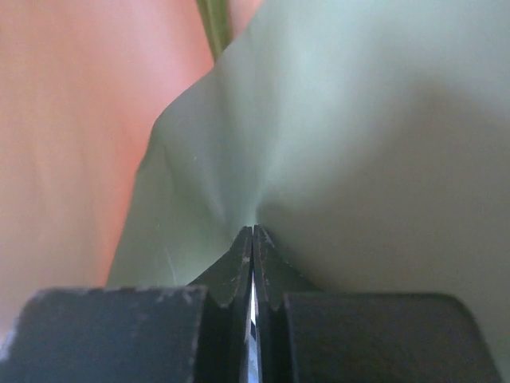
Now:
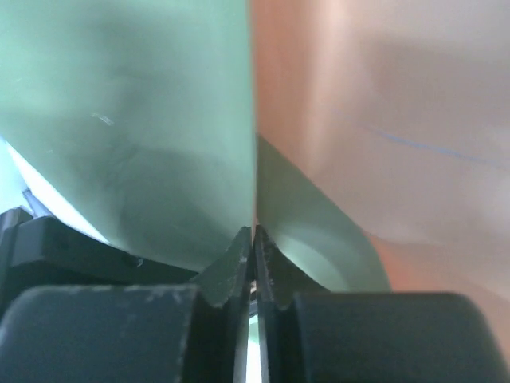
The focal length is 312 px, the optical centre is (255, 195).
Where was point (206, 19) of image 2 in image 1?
out of view
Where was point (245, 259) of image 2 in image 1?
on the gripper
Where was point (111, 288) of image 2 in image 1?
on the gripper
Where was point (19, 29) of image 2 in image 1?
out of view
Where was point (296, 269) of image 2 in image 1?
on the gripper
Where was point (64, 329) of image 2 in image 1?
on the gripper
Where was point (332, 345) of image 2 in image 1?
on the gripper
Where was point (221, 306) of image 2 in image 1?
on the gripper
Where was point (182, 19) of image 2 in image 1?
out of view
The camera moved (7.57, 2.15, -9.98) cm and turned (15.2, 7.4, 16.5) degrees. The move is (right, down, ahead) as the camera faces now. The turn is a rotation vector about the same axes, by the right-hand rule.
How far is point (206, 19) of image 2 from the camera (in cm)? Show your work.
Same point in image 1: out of view, so can't triangulate
Depth ≈ 12.1 cm
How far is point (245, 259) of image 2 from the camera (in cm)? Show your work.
Same point in image 1: it moves with the camera, so can't triangulate
Depth ≈ 10.0 cm
